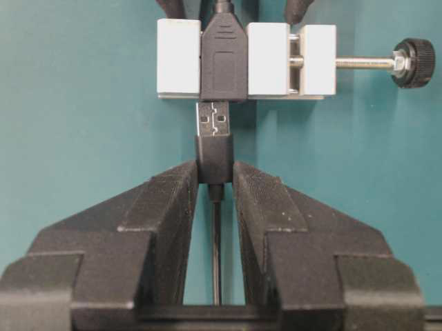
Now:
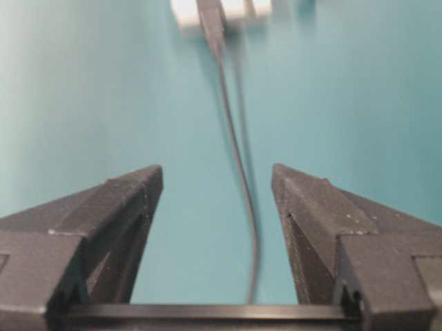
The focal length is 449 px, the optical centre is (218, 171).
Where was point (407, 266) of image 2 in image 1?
on the gripper
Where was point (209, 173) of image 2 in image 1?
out of view
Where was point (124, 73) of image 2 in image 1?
[55, 150]
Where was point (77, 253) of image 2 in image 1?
on the gripper
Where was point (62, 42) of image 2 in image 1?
out of view
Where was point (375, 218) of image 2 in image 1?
on the gripper
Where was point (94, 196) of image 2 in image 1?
on the gripper
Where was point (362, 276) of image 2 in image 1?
on the gripper
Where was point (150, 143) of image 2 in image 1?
hidden
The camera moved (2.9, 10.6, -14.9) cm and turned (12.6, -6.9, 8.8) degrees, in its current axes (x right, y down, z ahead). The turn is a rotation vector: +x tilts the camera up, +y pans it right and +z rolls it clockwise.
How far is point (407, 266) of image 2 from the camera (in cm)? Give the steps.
Match in image 1: it moves with the camera, so can't triangulate
Estimated depth: about 7.5 cm
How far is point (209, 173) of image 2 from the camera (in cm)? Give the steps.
Match in image 1: out of view, so can't triangulate
Estimated depth: about 30.6 cm
